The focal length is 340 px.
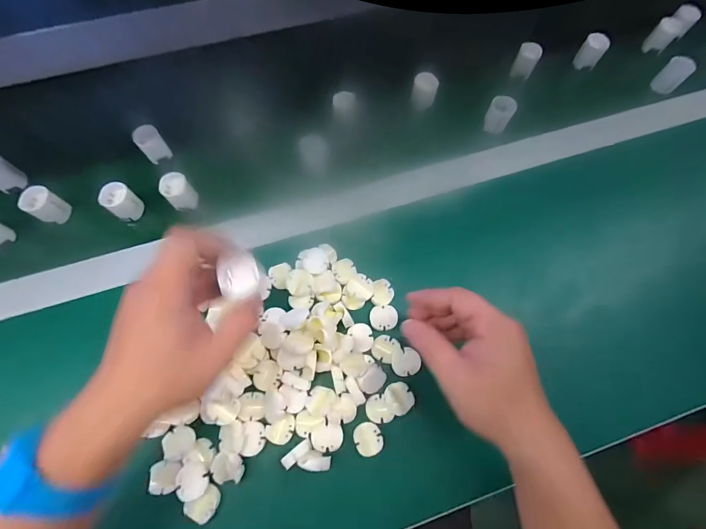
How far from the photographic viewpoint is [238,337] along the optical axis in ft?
0.758

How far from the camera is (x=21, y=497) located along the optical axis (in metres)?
0.188

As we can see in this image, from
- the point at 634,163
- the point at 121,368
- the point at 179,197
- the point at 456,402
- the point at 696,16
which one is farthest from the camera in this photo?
the point at 634,163

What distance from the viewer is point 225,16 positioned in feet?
2.008

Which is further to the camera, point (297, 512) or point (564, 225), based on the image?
point (564, 225)

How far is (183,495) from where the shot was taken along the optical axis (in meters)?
0.287

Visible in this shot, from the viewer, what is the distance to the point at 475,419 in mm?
244

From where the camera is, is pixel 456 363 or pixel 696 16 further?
pixel 696 16

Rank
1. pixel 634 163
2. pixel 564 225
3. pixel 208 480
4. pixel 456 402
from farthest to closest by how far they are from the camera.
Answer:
pixel 564 225, pixel 634 163, pixel 208 480, pixel 456 402

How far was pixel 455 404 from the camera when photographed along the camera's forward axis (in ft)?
0.833

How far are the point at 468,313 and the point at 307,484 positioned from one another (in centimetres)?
25.1

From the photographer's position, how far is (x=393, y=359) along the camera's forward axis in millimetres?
335

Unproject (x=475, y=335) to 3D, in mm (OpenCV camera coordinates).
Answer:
(90, 52, 252)

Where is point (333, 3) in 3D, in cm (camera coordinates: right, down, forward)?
(-3.6, -49.3, 64.7)

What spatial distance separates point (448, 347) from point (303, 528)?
246 millimetres

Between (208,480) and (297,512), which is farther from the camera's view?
(297,512)

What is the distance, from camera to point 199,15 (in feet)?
1.954

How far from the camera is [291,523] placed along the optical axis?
1.119 ft

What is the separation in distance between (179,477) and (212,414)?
2.22 inches

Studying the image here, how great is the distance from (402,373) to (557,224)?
1.851ft

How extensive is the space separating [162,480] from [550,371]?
978 mm

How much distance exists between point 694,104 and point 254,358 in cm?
65.7

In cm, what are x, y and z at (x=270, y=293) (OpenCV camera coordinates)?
(-8.7, 3.0, 36.1)
